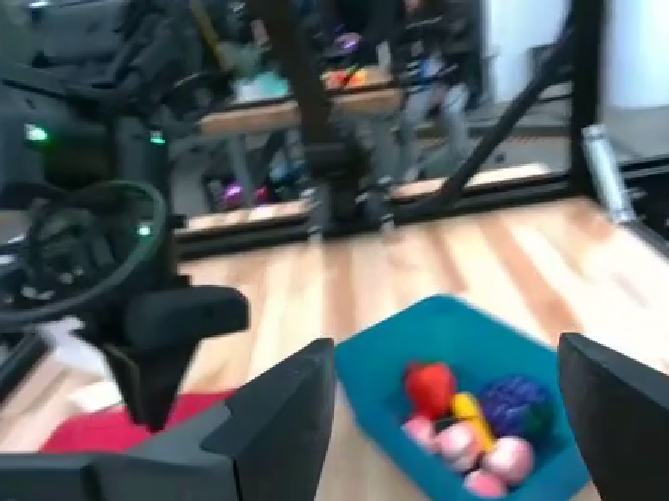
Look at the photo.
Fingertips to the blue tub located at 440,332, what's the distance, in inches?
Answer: 13.4
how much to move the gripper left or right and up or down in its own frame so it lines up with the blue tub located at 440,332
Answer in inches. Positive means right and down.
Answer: [1.0, 5.9]
